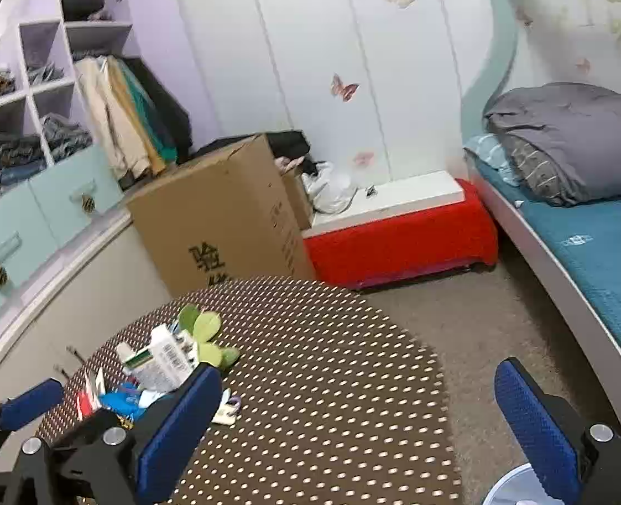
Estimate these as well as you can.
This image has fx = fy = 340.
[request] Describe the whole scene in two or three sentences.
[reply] A bedroom is seen from behind blue-padded gripper fingers, with a round table in front covered in a brown cloth with white dots and holding a pile of small items. Behind it are a big cardboard box, a low piece covered in bright red cloth, and shelves with folded and hanging clothes on the left. A bed with teal bedding and a grey pillow or cushion stands on the right, against a pale wall with butterfly decorations.
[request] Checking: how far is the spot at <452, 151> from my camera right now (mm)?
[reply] Approx. 1484mm.
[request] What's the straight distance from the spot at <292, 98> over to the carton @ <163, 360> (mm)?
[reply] Approx. 1422mm.
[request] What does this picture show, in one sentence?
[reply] It shows a bedroom with a dotted-cloth table, a large cardboard box, clothes on shelves and a bed, viewed past the blue-padded fingers of grippers.
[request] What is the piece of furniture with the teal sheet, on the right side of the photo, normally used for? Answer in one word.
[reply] Sleeping
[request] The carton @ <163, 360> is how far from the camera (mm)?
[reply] Approx. 317mm.
